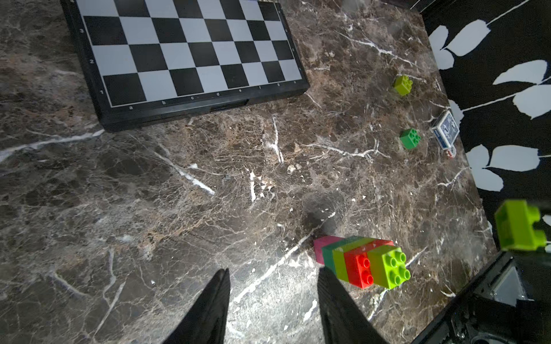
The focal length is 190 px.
> Does the green brick seen at column 391, row 274 lie left or right of the jaws?
right
> How far ahead of your fingertips is the green brick seen at column 391, row 274, counting only the way the gripper faces? Use inches. Just the number.
2.6
